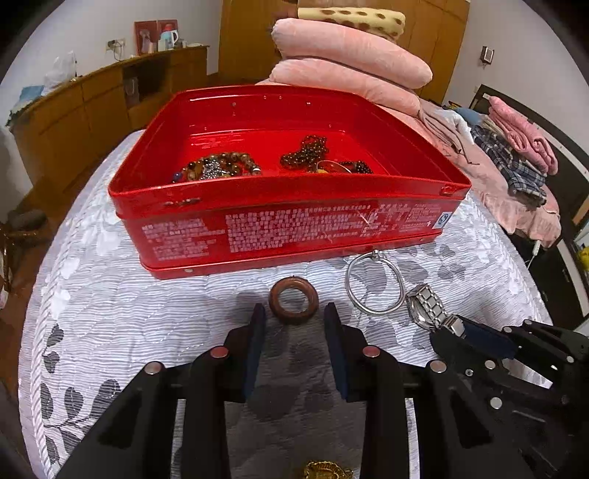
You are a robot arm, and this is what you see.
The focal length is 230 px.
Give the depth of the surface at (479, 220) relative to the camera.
22.9 cm
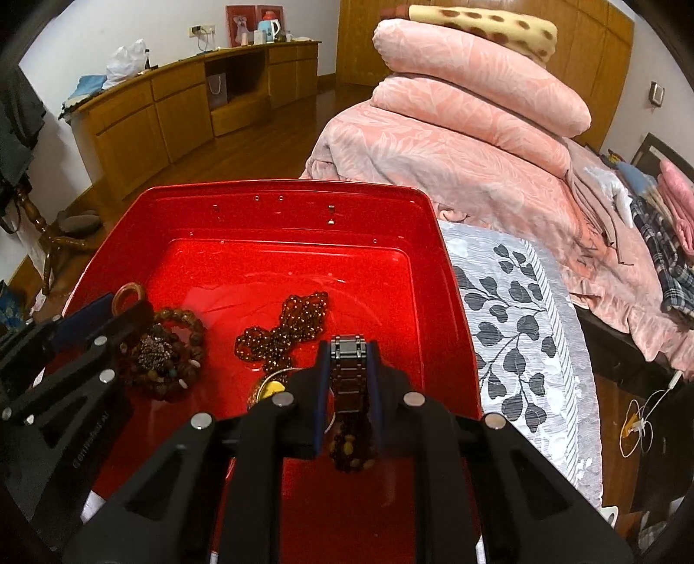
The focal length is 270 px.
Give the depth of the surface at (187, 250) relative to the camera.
22.7 cm
